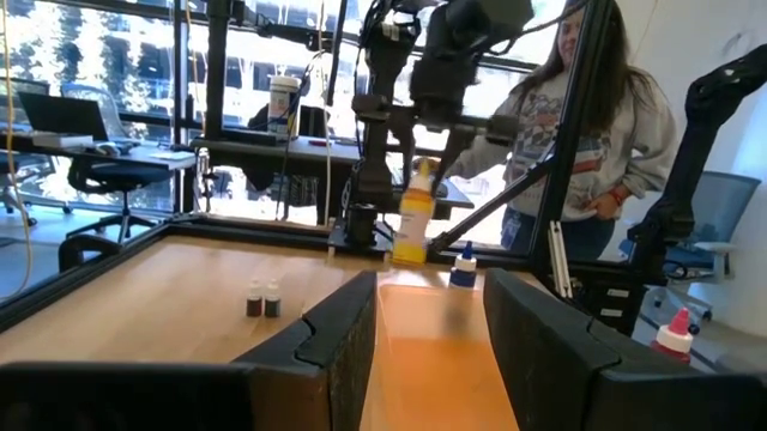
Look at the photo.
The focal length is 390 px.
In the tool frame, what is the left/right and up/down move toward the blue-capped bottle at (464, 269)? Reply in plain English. The alignment correction needed for the blue-capped bottle at (464, 269) in the gripper's own frame is 9.2 cm right and 18.6 cm down.
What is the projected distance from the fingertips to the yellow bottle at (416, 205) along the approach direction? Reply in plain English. Moving straight along its axis, the tool tip reaches the level of the yellow bottle at (416, 205) after 32.1 cm.
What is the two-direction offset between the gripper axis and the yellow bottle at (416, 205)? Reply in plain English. In the tool frame, pointing the fingers straight at the yellow bottle at (416, 205) calls for a shift of 2.2 cm right and 7.8 cm down.
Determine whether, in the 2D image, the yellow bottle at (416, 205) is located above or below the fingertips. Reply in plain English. In the 2D image, the yellow bottle at (416, 205) is above the fingertips.
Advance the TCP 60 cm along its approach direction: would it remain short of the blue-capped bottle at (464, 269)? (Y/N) N
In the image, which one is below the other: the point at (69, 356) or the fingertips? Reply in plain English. The point at (69, 356) appears below the fingertips in the image.
